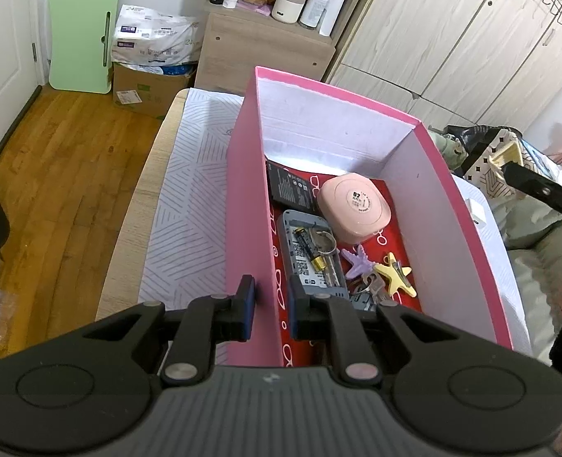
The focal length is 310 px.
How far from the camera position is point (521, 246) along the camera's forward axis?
57.1cm

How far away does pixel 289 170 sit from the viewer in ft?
1.136

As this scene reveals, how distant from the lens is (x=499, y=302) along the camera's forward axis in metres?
0.210

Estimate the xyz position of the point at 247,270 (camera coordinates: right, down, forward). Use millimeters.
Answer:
(-20, 25, 184)

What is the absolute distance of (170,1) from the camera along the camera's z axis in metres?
1.007

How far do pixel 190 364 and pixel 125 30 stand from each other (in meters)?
1.238

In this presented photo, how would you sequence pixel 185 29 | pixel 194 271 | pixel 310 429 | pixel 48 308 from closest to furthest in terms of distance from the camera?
1. pixel 310 429
2. pixel 194 271
3. pixel 48 308
4. pixel 185 29

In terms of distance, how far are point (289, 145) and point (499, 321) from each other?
0.285m

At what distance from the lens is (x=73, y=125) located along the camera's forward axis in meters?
1.095

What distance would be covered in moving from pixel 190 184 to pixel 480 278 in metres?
0.289

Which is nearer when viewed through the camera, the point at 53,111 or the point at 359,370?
the point at 359,370

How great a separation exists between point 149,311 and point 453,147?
4.487 ft

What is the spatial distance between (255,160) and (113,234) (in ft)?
3.041

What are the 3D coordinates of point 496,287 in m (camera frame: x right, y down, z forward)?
(0.187, 0.053, 0.215)

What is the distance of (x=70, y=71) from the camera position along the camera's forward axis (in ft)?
3.625

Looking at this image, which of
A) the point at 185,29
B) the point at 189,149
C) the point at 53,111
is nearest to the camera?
the point at 189,149

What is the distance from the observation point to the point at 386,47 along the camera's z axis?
2.973 ft

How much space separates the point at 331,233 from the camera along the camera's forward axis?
306 mm

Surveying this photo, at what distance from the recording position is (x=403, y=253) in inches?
13.11

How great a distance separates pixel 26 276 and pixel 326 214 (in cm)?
99.7

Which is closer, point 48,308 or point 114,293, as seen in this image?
point 114,293

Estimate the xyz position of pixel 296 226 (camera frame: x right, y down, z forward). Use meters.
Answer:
(0.015, -0.002, 0.287)

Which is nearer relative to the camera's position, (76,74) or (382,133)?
(382,133)
